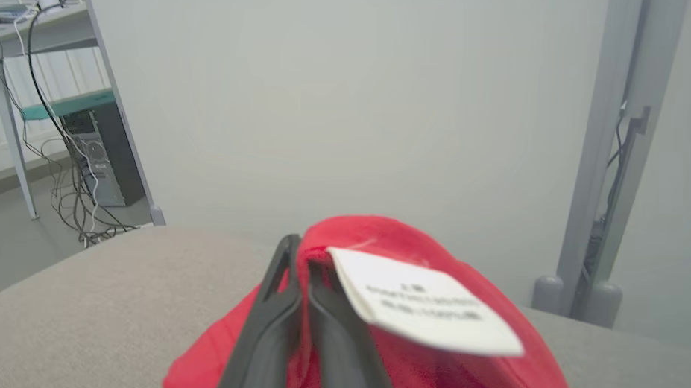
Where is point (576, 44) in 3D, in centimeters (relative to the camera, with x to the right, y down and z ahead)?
(27.9, -18.2, 47.2)

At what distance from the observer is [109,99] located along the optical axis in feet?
3.965

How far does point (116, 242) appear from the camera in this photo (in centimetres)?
52.8

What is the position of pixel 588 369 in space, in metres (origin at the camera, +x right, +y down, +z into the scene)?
(0.185, 0.135, 0.307)

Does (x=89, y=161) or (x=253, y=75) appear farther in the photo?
(x=89, y=161)

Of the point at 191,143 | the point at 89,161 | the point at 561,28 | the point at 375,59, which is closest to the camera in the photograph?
the point at 561,28

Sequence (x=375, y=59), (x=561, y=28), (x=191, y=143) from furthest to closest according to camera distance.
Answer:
1. (x=191, y=143)
2. (x=375, y=59)
3. (x=561, y=28)

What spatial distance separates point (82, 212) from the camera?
1.476 metres

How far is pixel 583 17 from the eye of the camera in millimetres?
458

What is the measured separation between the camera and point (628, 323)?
1.963ft

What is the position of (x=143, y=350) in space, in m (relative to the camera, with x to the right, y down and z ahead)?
(-0.180, 0.141, 0.315)

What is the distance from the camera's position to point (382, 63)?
22.42 inches

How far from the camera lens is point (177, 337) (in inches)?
12.91

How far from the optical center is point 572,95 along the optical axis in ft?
1.631

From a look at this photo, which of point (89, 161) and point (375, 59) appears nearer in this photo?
point (375, 59)

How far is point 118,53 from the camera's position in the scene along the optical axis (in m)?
0.783

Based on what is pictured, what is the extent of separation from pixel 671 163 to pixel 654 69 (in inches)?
4.65

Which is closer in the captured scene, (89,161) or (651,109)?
(651,109)

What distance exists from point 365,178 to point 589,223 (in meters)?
0.331

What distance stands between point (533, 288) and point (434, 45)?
40.9 cm

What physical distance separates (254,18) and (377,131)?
0.950ft

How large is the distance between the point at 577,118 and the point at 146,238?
61.9 cm

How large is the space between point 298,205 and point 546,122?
0.447m
